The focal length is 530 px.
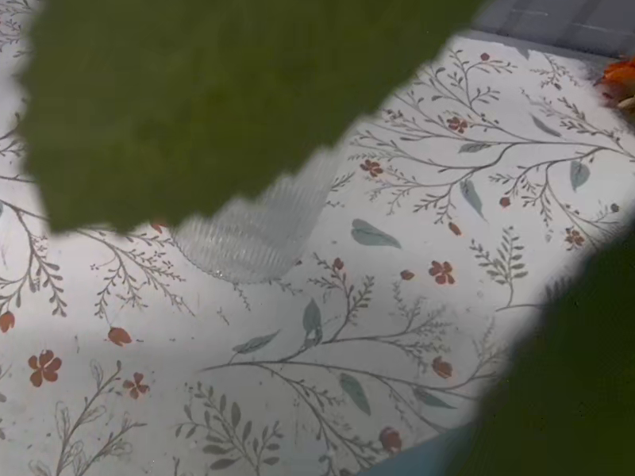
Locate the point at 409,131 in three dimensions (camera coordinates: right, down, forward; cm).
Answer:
(6.1, -7.0, 41.5)

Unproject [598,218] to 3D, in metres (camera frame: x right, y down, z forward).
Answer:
(0.184, -0.011, 0.422)

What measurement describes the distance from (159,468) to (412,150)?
269 millimetres

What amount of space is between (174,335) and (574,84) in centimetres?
40.6

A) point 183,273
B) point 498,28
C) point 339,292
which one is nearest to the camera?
point 183,273

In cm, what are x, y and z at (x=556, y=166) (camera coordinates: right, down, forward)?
(16.4, -4.6, 44.1)

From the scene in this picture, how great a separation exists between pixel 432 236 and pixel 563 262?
0.087 m

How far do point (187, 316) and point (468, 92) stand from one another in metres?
0.297

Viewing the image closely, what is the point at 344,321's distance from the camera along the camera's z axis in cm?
30.6

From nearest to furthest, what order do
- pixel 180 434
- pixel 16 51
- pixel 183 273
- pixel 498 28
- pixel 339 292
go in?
pixel 180 434
pixel 183 273
pixel 339 292
pixel 16 51
pixel 498 28

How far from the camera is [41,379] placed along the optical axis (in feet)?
0.752

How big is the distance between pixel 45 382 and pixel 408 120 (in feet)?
1.001

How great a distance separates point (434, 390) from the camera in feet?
0.988

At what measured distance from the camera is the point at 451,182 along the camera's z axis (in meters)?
0.397

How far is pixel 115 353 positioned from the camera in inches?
9.82

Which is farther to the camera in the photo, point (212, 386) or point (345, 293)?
point (345, 293)

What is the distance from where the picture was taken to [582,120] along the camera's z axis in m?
0.484

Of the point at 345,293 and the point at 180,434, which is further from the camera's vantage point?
the point at 345,293

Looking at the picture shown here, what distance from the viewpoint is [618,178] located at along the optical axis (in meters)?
0.454

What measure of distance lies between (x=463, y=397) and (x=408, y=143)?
0.175 metres

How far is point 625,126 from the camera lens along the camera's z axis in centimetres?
49.6

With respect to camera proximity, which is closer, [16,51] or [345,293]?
[345,293]

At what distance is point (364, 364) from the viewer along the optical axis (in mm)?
295
